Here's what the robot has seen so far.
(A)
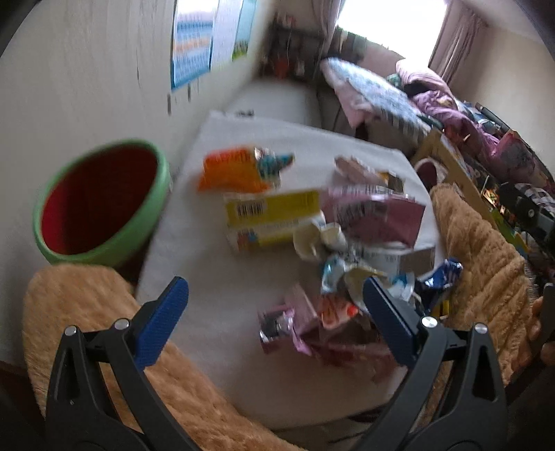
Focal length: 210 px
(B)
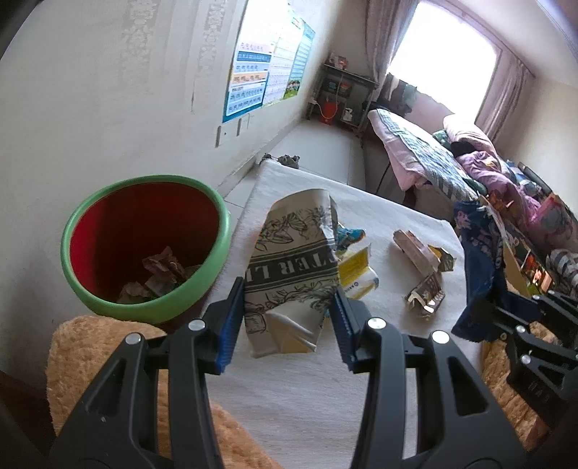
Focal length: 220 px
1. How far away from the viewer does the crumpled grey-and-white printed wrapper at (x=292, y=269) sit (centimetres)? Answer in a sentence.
The distance between the lens and the crumpled grey-and-white printed wrapper at (x=292, y=269) is 11.1 centimetres.
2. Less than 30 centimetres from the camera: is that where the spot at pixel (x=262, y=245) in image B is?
yes
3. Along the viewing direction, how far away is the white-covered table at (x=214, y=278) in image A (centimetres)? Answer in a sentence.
Measured from the camera, the white-covered table at (x=214, y=278) in image A is 21.7 centimetres away.
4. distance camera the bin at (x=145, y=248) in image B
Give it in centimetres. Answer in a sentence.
Seen from the camera, the bin at (x=145, y=248) in image B lies at a depth of 36.7 centimetres.
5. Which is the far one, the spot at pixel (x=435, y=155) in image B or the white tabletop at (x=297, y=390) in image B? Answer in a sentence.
From the camera's viewpoint, the farther of the spot at pixel (x=435, y=155) in image B and the white tabletop at (x=297, y=390) in image B is the spot at pixel (x=435, y=155) in image B.
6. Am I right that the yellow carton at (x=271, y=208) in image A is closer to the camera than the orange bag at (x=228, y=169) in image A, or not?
yes
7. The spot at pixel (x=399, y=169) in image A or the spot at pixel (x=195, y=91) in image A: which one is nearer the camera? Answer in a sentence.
Out of the spot at pixel (x=399, y=169) in image A and the spot at pixel (x=195, y=91) in image A, closest to the camera is the spot at pixel (x=399, y=169) in image A.
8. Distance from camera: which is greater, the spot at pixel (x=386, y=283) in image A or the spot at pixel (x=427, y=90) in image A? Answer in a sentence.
Given the spot at pixel (x=386, y=283) in image A and the spot at pixel (x=427, y=90) in image A, the farther one from the lens is the spot at pixel (x=427, y=90) in image A.
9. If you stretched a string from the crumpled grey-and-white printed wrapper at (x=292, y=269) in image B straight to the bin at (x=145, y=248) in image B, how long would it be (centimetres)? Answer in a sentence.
As the crow flies, the crumpled grey-and-white printed wrapper at (x=292, y=269) in image B to the bin at (x=145, y=248) in image B is 37.9 centimetres.
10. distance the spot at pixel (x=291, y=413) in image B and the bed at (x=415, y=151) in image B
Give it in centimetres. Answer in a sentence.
The 3D distance between the spot at pixel (x=291, y=413) in image B and the bed at (x=415, y=151) in image B comes to 103.1 centimetres.
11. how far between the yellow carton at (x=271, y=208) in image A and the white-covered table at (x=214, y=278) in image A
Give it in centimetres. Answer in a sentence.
Going straight from the yellow carton at (x=271, y=208) in image A to the white-covered table at (x=214, y=278) in image A covers 10.1 centimetres.
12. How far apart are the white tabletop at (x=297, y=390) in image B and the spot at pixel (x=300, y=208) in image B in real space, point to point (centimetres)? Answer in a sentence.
The white tabletop at (x=297, y=390) in image B and the spot at pixel (x=300, y=208) in image B are 18.5 centimetres apart.
